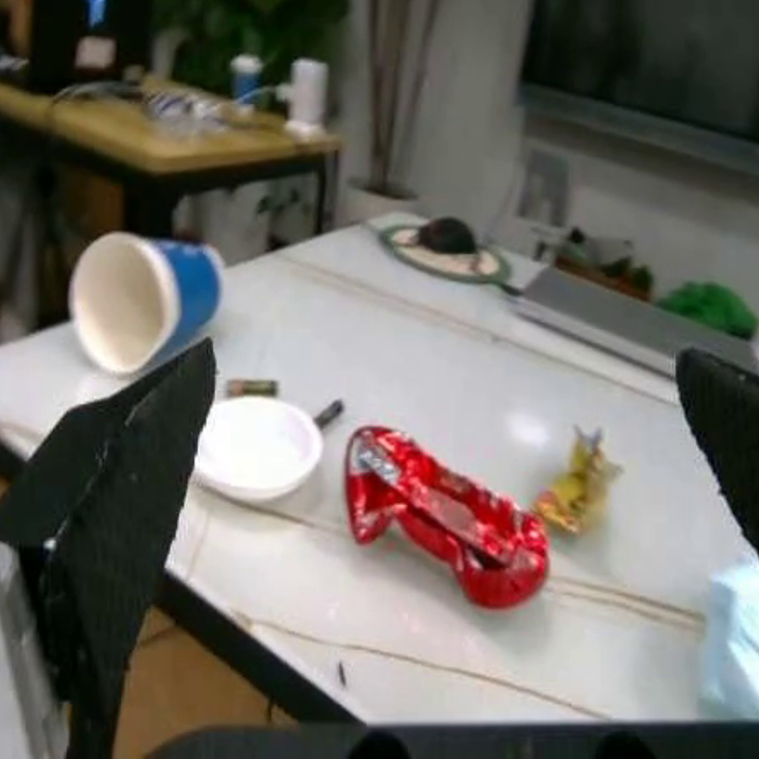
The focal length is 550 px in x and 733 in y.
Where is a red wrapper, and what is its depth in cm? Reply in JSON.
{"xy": [446, 515], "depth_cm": 32.0}
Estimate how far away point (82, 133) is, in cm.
122.5
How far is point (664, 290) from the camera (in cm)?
233.4
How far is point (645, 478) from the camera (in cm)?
47.7
